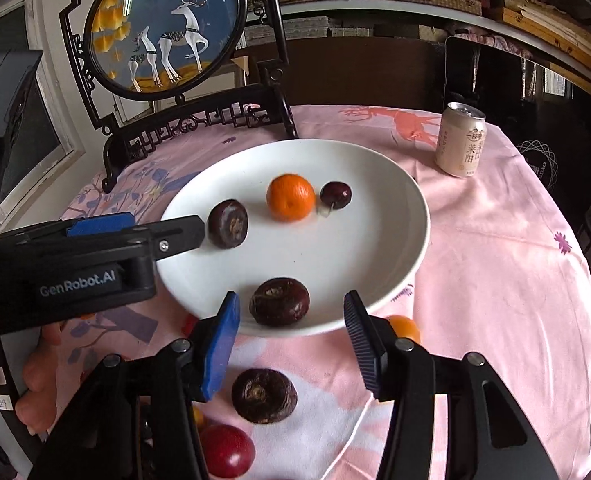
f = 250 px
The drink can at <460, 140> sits 24.3 centimeters from the camera.
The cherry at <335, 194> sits 24.0 centimeters from the camera.
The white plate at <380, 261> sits 19.8 centimeters from the camera.
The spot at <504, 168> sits 27.5 centimeters from the camera.
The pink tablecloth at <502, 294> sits 16.1 centimeters from the camera.
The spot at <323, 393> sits 14.5 centimeters from the camera.
